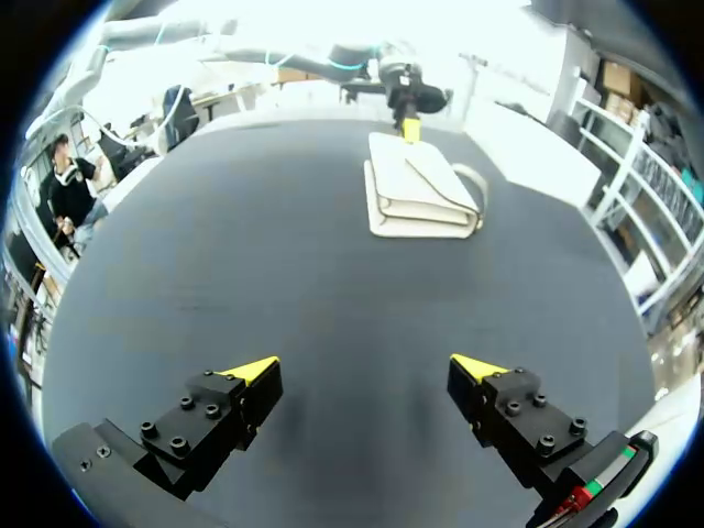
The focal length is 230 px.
In this picture, how far from the camera is the bag at pixel (418, 188) (centimetres)?
Answer: 25.5
how much further back is point (499, 146) compared to point (409, 319)
Give it in centimetres.
Answer: 24.1
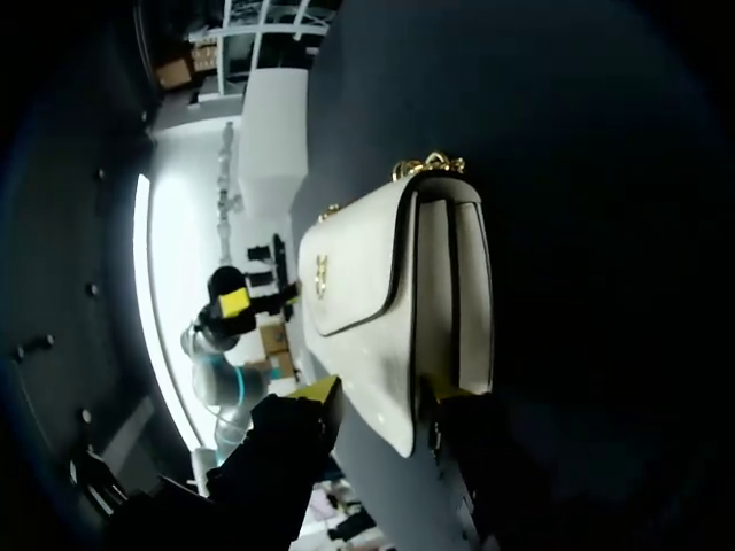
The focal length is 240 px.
In this picture, how far from the camera is the bag at pixel (368, 299) (centimetres)?
Answer: 11.4
